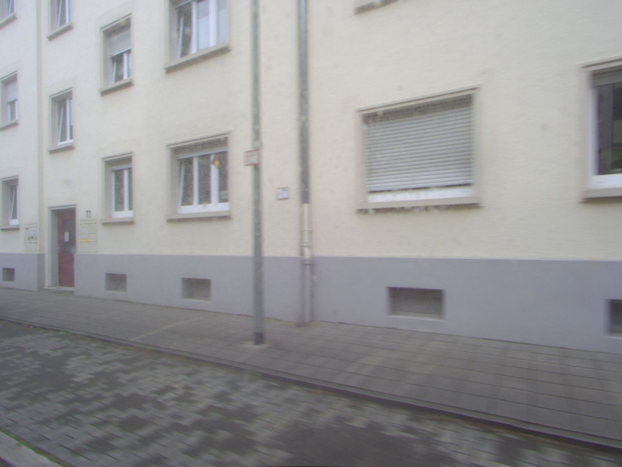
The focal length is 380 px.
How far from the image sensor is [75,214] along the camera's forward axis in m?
10.5

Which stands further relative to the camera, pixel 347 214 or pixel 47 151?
pixel 47 151

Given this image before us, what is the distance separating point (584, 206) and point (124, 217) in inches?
355

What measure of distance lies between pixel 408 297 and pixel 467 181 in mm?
1854

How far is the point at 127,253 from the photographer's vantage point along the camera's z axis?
8.81 metres

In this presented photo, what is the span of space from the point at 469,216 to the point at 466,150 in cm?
92

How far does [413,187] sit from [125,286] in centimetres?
712

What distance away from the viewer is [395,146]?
6031 mm

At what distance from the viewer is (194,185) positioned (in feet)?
26.0

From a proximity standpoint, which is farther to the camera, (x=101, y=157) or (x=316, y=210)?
(x=101, y=157)

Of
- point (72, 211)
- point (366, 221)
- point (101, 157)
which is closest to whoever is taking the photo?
point (366, 221)

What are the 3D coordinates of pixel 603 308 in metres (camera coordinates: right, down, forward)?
(3.42, 0.85, 4.52)

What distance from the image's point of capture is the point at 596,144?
4.83 meters

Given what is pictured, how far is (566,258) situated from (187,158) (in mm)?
6904

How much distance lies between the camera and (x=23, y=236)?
37.3 feet

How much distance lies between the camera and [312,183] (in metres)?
6.55

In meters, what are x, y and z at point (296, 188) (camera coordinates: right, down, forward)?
(-0.26, -0.73, 6.52)

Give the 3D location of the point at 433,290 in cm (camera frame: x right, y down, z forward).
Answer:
(176, 79, 550)

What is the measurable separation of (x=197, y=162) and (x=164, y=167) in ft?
2.64

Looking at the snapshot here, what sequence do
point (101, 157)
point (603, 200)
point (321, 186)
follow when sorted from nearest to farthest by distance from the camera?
point (603, 200)
point (321, 186)
point (101, 157)

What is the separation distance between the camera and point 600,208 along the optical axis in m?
4.63

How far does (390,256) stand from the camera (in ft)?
19.3
